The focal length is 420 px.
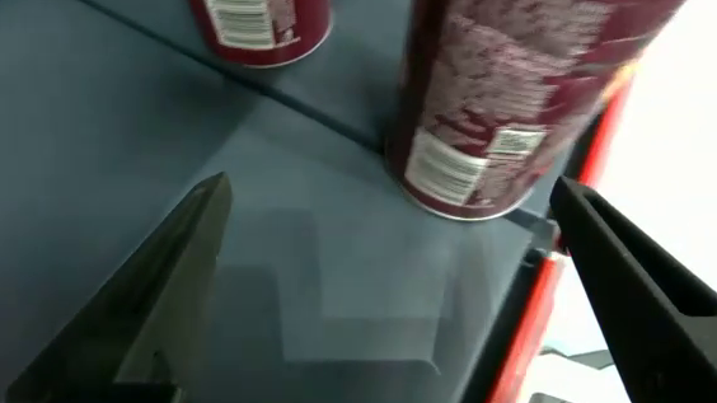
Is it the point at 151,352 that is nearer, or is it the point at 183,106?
the point at 151,352

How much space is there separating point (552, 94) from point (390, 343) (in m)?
0.098

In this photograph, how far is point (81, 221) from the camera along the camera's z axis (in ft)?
0.560

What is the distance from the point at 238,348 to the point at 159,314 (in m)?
0.078

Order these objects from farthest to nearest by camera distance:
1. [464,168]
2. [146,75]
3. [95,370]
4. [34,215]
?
[146,75] → [34,215] → [464,168] → [95,370]

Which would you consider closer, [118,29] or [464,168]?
[464,168]

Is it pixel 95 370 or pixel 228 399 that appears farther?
pixel 228 399

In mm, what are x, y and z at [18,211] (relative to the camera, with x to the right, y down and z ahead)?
(-139, 4, 172)

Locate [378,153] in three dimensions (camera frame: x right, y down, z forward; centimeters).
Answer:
(0.9, -2.1, 18.9)

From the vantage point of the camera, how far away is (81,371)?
0.065m

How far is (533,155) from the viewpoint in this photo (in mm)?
132

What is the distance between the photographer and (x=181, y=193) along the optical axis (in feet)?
0.581

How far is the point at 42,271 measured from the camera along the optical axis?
0.530 ft

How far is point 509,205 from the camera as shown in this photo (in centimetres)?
16.5

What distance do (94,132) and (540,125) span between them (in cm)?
18.5

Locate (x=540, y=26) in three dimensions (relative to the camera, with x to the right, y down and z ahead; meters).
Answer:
(0.039, -0.037, 0.089)

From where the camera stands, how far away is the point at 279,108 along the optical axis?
0.650 ft

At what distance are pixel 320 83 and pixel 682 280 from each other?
0.532 feet

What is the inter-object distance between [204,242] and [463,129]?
3.11 inches

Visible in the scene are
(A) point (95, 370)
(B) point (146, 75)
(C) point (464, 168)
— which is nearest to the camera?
(A) point (95, 370)

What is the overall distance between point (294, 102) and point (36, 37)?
0.139 m

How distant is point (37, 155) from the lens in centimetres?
18.4

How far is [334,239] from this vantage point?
0.169m
